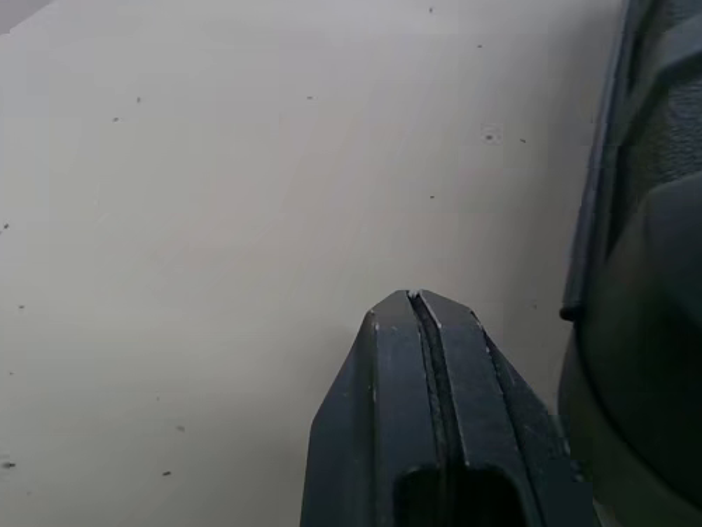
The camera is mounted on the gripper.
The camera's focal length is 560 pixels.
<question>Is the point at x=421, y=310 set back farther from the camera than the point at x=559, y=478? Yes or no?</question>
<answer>yes</answer>
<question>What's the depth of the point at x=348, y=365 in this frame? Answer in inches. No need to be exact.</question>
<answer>3 in</answer>
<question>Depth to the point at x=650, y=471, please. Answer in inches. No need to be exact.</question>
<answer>3 in</answer>
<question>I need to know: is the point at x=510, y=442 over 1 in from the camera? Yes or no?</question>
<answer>yes</answer>
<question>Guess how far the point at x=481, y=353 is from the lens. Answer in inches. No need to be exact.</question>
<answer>3 in</answer>
